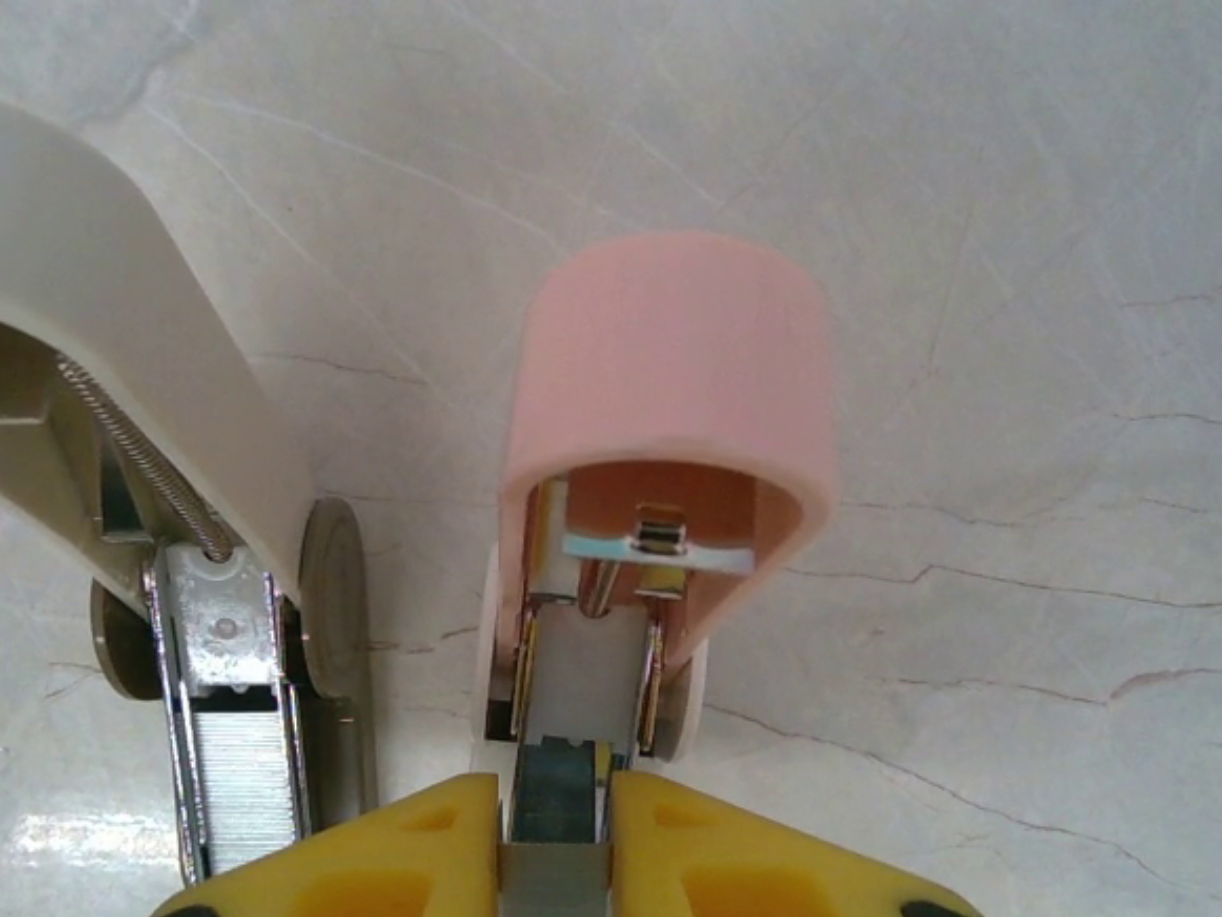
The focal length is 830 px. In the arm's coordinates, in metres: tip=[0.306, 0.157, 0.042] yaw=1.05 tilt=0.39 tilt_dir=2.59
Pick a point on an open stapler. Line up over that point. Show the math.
Open stapler: pixel (676, 381)
Where the gripper would land: (552, 819)
Offset right in the picture: about 0.007 m
Offset up in the picture: about 0.046 m
Picture right, in the arm's axes = (cos(yaw), sin(yaw)) = (cos(1.05), sin(1.05)) = (0.498, 0.867)
Picture up, in the arm's axes = (-sin(yaw), cos(yaw)) = (-0.867, 0.498)
Move = offset right * picture right + offset up * picture up = 0.007 * (0.498, 0.867) + 0.046 * (-0.867, 0.498) = (-0.036, 0.029) m
New position = tip + move = (0.306, 0.157) + (-0.036, 0.029) = (0.270, 0.186) m
Distance to move = sqrt((-0.036)^2 + 0.029^2) = 0.046 m
Lined up before the move (within 0.02 m)? 0.046 >= 0.02, so no
